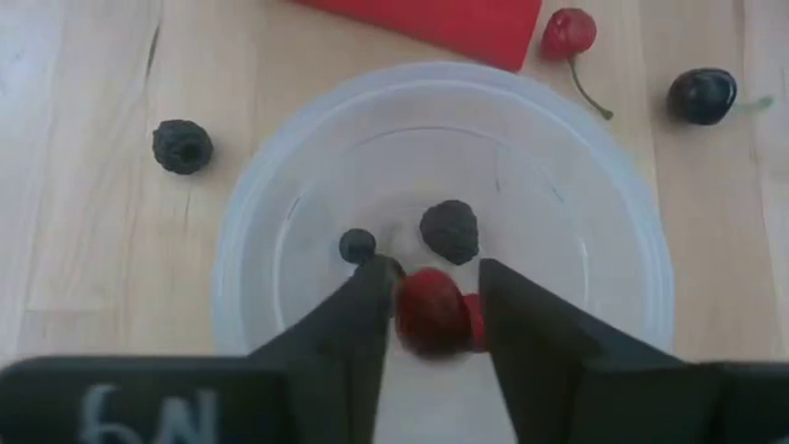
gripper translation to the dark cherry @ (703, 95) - Right by 12.5 cm, up by 4.7 cm, forward by 8.8 cm
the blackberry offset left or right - Left by 10.0 cm
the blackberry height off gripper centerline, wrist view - Up by 2.7 cm
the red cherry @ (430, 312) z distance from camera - 10.0 cm
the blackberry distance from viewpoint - 16.9 cm
